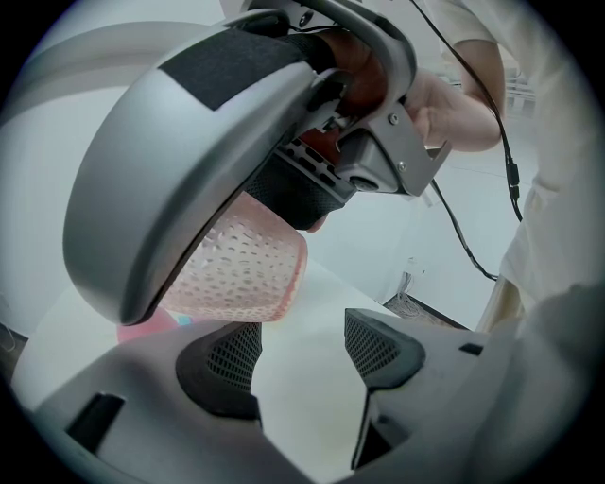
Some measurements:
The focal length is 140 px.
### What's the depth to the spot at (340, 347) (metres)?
About 0.227 metres.

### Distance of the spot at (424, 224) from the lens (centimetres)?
About 176.0 centimetres.

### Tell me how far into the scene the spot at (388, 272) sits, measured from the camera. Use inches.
About 59.3 inches.

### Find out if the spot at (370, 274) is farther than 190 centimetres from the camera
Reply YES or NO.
NO.

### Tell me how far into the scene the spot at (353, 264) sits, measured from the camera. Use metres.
About 1.027 metres.

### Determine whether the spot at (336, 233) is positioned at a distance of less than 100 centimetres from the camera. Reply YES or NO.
YES.

